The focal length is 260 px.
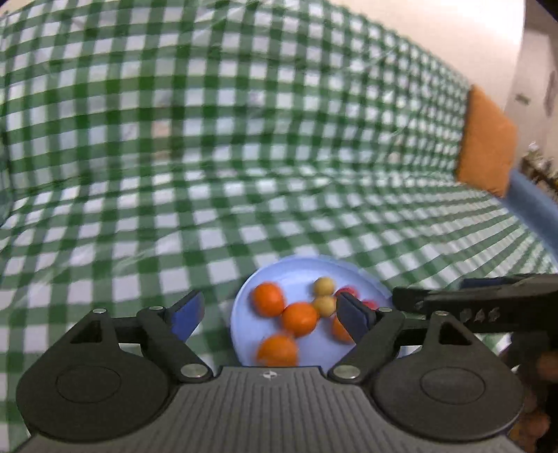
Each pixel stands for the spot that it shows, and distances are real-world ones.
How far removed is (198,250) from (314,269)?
15.3 centimetres

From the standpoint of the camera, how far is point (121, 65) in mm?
317

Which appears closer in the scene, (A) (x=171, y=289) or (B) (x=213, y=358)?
(B) (x=213, y=358)

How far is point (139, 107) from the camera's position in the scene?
0.376 metres

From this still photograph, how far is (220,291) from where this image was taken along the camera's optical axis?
293 mm

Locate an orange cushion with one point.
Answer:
(487, 143)

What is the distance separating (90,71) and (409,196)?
2.473 feet

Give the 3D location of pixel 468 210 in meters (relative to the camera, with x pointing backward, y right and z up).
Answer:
(-0.643, 0.619, 0.070)

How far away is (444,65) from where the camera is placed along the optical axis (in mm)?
608

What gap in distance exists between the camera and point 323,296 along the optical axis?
0.289 meters

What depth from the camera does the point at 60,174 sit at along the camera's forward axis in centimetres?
35.2

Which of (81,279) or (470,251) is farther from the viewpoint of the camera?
(470,251)

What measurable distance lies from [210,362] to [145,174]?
1.185 ft

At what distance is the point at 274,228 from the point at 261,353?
21.5 cm

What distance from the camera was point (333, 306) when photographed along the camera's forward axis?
27.8 cm

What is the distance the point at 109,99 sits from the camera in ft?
1.113

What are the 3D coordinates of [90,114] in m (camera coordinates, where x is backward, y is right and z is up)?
(-0.336, -0.318, 0.206)

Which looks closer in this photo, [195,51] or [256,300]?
[256,300]
